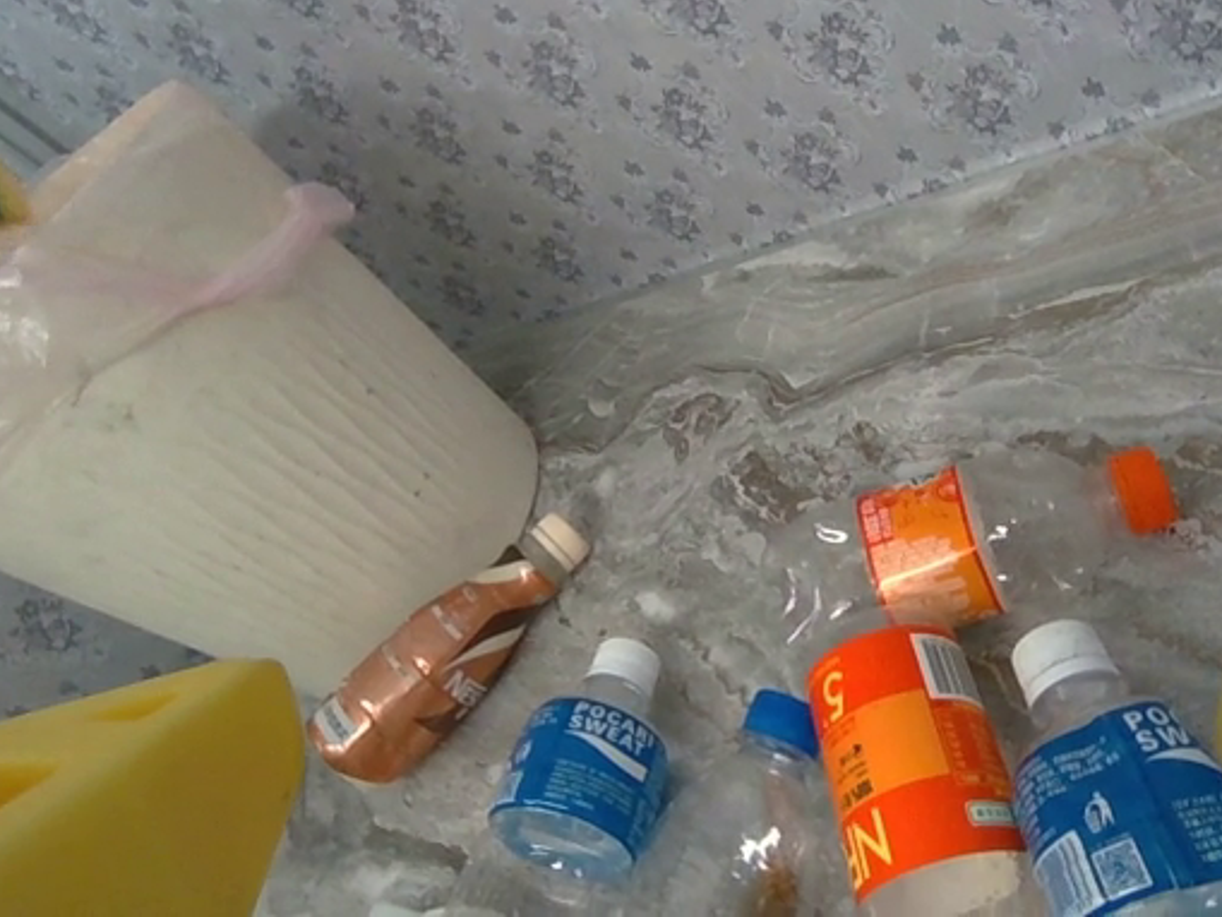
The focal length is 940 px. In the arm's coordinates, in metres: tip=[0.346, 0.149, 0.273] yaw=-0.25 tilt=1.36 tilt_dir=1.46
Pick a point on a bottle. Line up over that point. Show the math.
Bottle: pixel (1127, 807)
Going straight down, the gripper lands: below the picture
Gap right in the picture ≈ -0.008 m
Gap up in the picture ≈ 0.060 m
Picture right, in the arm's axes = (cos(yaw), sin(yaw)) = (cos(-0.25), sin(-0.25)) = (0.969, -0.247)
Picture up, in the arm's axes = (-sin(yaw), cos(yaw)) = (0.247, 0.969)
Move = gap right × picture right + gap up × picture up = -0.008 × (0.969, -0.247) + 0.060 × (0.247, 0.969) = (0.007, 0.060) m
New position = tip + move = (0.346, 0.149) + (0.007, 0.060) = (0.353, 0.209) m
Length of the move = √(0.007² + 0.060²) = 0.060 m
Already lined up (within 0.02 m)? 0.060 ≥ 0.02, so no
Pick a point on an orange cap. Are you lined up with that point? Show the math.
Orange cap: pixel (1139, 478)
Going straight down, the gripper lands: below the picture
Gap right in the picture ≈ 0.025 m
Gap up in the picture ≈ 0.178 m
Picture right, in the arm's axes = (cos(yaw), sin(yaw)) = (cos(-0.25), sin(-0.25)) = (0.969, -0.247)
Picture up, in the arm's axes = (-sin(yaw), cos(yaw)) = (0.247, 0.969)
Move = gap right × picture right + gap up × picture up = 0.025 × (0.969, -0.247) + 0.178 × (0.247, 0.969) = (0.068, 0.166) m
New position = tip + move = (0.346, 0.149) + (0.068, 0.166) = (0.414, 0.315) m
Length of the move = √(0.068² + 0.166²) = 0.179 m
Lined up (within 0.02 m)? 0.179 ≥ 0.02, so no
